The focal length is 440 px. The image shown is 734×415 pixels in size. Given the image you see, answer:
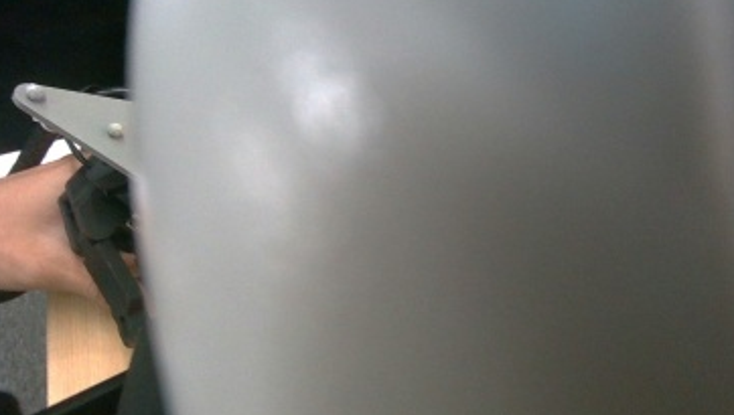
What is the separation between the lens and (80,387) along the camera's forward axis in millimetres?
262

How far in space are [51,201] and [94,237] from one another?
5.3 centimetres

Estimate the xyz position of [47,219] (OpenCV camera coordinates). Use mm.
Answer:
(-175, 7, 249)

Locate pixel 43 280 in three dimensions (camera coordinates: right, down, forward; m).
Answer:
(-0.178, 0.040, 0.250)

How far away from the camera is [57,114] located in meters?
0.180

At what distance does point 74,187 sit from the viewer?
0.729 ft

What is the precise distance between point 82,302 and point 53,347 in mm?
31

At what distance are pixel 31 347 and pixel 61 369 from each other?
97.3cm

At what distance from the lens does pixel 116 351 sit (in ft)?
0.906

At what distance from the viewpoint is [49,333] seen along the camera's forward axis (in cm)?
28.7

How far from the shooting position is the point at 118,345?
27.9cm

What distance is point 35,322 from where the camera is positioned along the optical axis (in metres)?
1.056

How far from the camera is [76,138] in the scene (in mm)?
183

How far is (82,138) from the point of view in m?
0.183

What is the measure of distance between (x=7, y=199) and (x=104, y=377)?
0.115 meters

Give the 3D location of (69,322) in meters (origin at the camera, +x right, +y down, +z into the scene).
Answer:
(-0.191, 0.075, 0.290)
